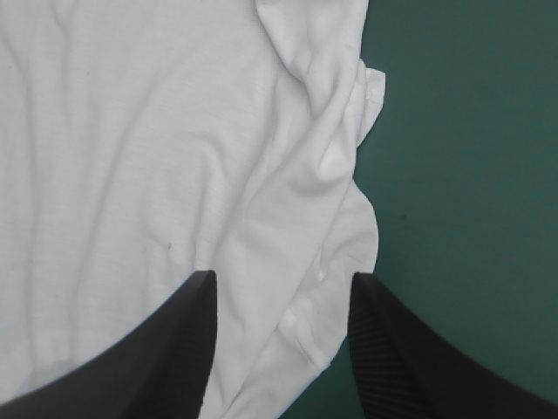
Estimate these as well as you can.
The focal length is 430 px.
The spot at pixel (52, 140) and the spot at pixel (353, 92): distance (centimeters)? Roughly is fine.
24 centimetres
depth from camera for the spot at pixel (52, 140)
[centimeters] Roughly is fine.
Around 35 centimetres.
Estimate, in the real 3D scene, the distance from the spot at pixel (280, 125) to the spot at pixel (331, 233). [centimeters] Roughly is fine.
Roughly 9 centimetres in a straight line.
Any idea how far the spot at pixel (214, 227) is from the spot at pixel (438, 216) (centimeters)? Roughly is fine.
Approximately 16 centimetres.
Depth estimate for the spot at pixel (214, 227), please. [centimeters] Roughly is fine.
It's roughly 32 centimetres from the lens.
